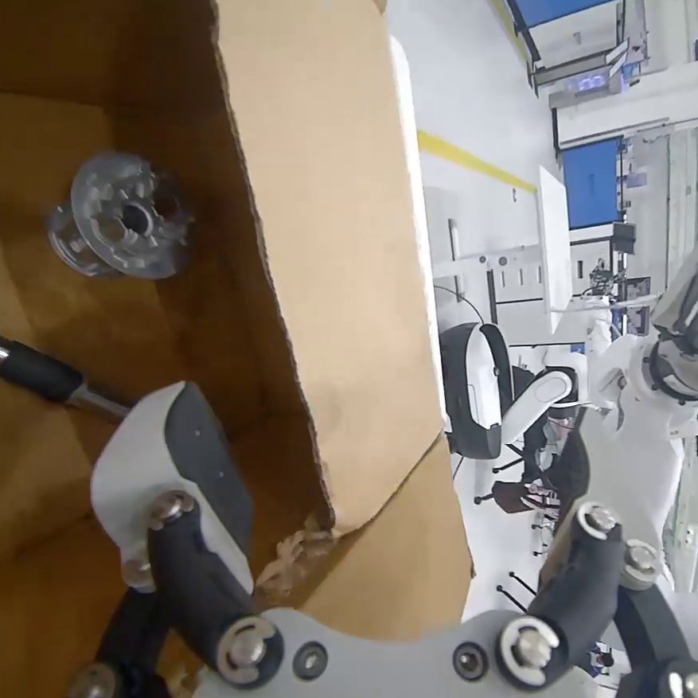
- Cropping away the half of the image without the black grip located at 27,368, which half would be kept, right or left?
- left
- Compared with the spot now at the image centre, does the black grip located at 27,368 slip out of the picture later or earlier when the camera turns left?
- later
